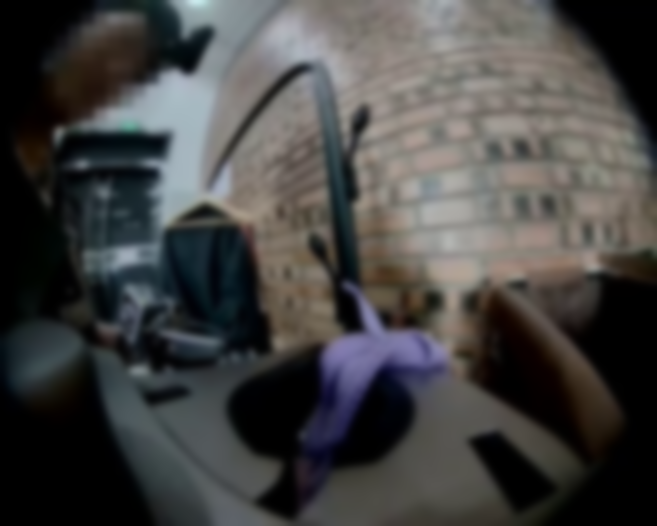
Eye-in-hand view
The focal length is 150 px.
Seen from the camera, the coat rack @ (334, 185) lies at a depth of 0.152 m.
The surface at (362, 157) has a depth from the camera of 0.359 m.
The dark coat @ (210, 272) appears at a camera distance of 0.616 m.
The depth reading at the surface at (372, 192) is 0.360 m.
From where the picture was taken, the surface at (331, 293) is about 0.478 m away.
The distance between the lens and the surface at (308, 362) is 0.085 m.
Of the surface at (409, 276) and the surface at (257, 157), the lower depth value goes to the surface at (409, 276).
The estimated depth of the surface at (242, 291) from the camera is 0.662 m.
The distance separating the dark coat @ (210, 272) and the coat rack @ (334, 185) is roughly 0.730 m.
